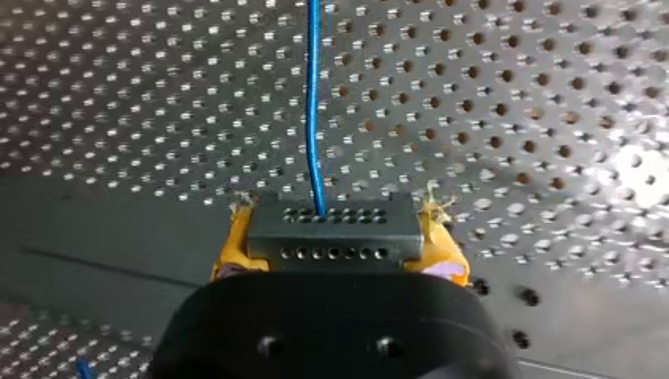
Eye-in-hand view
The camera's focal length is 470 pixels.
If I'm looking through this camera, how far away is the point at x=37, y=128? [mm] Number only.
371

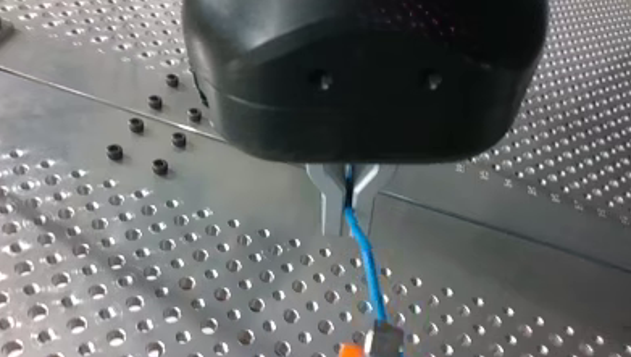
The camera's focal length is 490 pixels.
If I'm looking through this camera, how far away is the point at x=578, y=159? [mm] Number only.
447

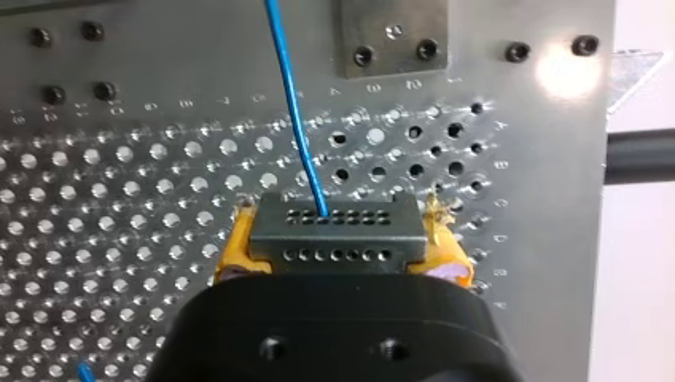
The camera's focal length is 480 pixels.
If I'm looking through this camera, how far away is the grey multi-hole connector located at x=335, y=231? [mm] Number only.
117

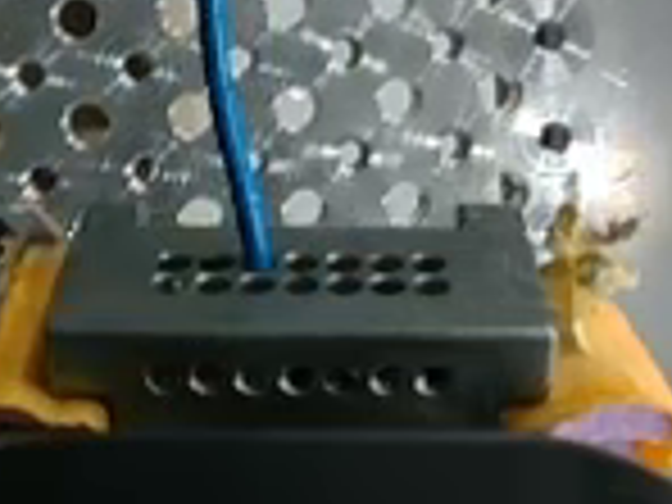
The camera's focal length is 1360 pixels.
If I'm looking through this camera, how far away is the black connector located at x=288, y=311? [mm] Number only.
117

